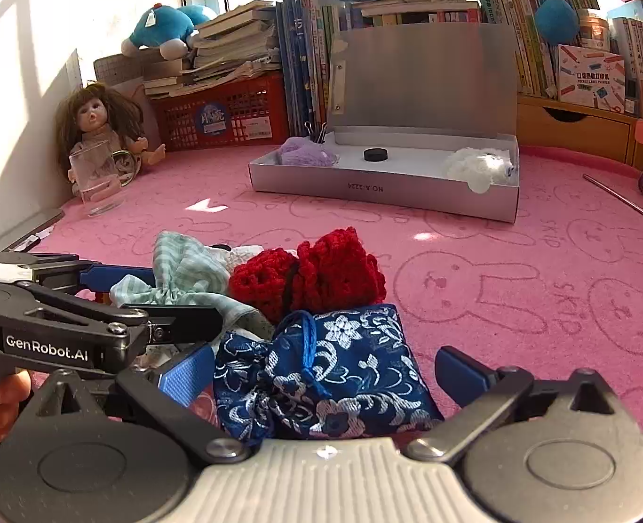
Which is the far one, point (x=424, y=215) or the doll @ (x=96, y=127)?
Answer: Between point (x=424, y=215) and the doll @ (x=96, y=127), the object deeper in the scene is the doll @ (x=96, y=127).
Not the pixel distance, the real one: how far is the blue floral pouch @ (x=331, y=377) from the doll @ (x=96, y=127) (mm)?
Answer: The actual distance between the blue floral pouch @ (x=331, y=377) and the doll @ (x=96, y=127) is close to 683 millimetres.
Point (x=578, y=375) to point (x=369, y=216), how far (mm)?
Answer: The real-world distance between point (x=578, y=375) and point (x=369, y=216) is approximately 255 millimetres.
